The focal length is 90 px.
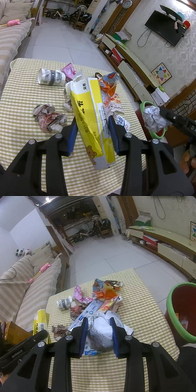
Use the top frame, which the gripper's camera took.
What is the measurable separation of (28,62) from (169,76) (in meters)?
1.706

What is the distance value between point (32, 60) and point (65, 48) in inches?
48.60

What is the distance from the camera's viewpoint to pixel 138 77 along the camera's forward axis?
4.212 feet

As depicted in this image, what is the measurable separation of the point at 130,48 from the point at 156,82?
3.131ft

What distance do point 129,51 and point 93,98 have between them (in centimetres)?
184.3

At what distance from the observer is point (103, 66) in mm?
1492

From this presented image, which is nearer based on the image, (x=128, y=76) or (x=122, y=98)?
(x=122, y=98)

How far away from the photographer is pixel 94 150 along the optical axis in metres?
0.092

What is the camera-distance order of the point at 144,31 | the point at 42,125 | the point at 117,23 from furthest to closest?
the point at 117,23
the point at 144,31
the point at 42,125

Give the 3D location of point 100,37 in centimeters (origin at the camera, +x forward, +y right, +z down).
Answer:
(197.2, 7.6, -151.7)

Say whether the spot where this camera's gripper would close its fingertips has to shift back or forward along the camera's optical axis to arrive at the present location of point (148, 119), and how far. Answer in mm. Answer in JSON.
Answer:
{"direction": "forward", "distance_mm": 45}

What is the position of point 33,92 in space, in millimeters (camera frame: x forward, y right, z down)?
(236, -197, -15)

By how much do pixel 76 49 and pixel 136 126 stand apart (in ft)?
5.073

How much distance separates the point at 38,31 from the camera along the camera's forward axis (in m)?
1.320

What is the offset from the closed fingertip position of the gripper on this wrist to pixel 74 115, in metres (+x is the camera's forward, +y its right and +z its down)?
(0.137, -0.065, 0.021)

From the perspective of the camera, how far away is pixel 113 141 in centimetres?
8.8

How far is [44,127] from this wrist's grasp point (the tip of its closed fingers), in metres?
0.124

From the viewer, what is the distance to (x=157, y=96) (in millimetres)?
1121

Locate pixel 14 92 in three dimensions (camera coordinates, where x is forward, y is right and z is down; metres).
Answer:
(0.197, -0.252, -0.015)

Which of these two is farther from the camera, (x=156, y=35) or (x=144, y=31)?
(x=144, y=31)

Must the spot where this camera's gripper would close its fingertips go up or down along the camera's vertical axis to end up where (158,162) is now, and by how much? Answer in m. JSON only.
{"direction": "down", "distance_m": 0.017}

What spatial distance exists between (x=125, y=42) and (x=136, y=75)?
98.4 centimetres

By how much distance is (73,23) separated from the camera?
2262mm

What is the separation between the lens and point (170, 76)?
1.141 meters

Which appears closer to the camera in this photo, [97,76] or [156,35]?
[97,76]

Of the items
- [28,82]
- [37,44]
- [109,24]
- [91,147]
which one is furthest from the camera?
[109,24]

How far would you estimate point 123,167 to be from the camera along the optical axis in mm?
232
